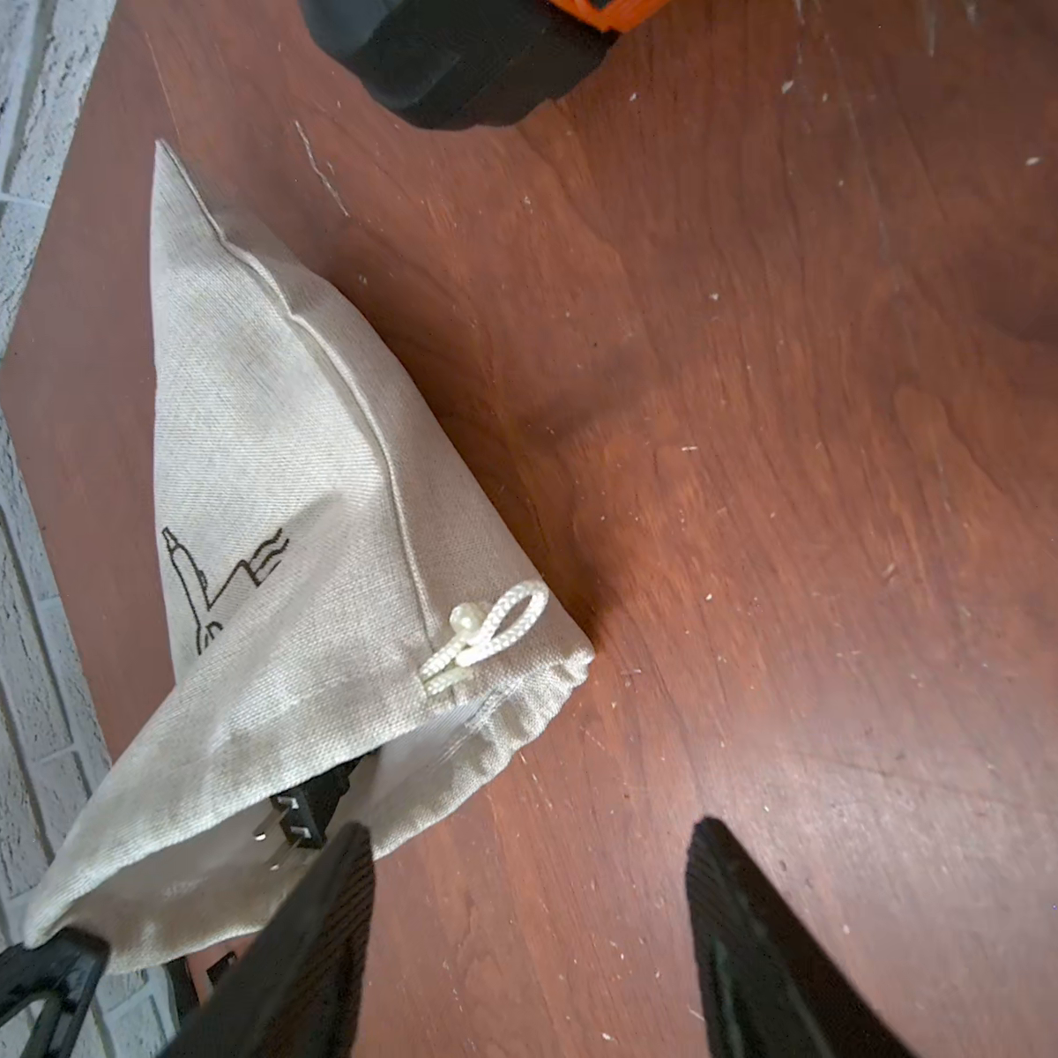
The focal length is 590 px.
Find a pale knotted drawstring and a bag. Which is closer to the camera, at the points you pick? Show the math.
Pale knotted drawstring: at (478, 641), depth ≈ 16.9 cm
Bag: at (331, 531), depth ≈ 19.7 cm
Compare the depths: 16.9 < 19.7
Closer to the camera: pale knotted drawstring
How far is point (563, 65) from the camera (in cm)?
15.5
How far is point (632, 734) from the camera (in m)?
0.207
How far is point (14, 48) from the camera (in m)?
0.380
